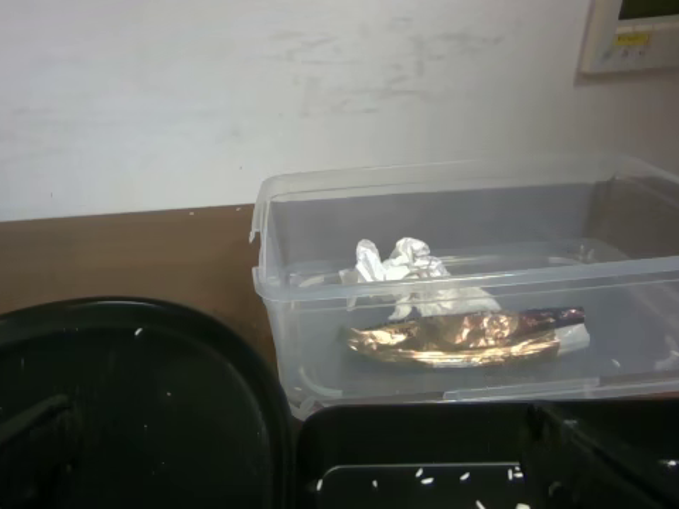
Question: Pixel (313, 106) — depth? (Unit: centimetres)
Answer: 56.7 centimetres.

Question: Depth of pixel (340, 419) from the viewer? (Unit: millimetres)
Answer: 265 millimetres.

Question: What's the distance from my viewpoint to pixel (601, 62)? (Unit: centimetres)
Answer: 56.4 centimetres.

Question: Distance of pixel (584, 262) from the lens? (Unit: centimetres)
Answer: 45.3 centimetres.

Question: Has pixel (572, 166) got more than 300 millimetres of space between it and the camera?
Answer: Yep.

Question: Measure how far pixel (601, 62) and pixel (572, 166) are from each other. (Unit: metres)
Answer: 0.223 metres.

